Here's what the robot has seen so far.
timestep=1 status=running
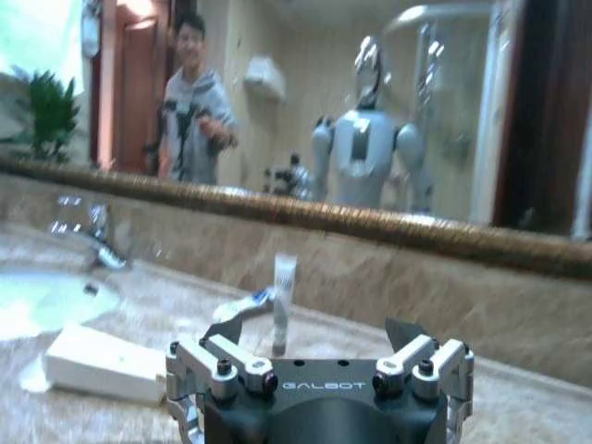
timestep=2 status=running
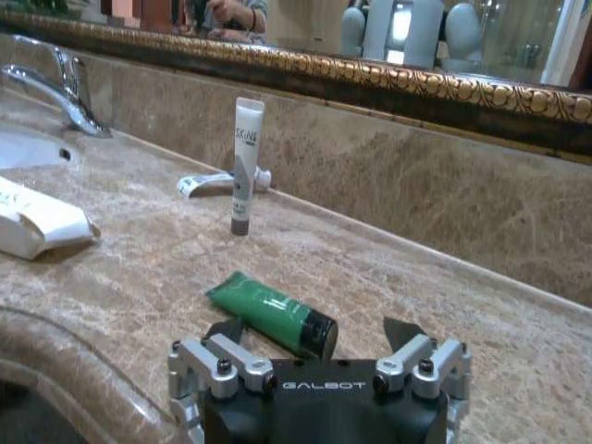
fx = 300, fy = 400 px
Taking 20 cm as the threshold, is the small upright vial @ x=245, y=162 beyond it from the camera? Yes
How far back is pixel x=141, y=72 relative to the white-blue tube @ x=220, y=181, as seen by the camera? 20.4 cm
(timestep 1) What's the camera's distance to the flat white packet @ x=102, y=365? 33.3 cm
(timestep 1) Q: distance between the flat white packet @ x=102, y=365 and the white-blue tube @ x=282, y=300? 23.6 cm
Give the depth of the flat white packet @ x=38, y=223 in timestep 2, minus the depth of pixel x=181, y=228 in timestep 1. -54.1 cm
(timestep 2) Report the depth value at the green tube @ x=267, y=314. 20.8 cm
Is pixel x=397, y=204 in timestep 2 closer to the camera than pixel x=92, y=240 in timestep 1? Yes
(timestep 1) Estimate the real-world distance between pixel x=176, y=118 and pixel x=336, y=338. 157.9 cm
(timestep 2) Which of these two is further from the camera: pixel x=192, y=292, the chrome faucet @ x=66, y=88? The chrome faucet @ x=66, y=88
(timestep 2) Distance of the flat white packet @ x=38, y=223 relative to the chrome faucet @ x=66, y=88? 54.9 cm
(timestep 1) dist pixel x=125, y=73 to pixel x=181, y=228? 225.0 cm
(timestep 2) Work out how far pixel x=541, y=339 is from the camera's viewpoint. 28.4 cm
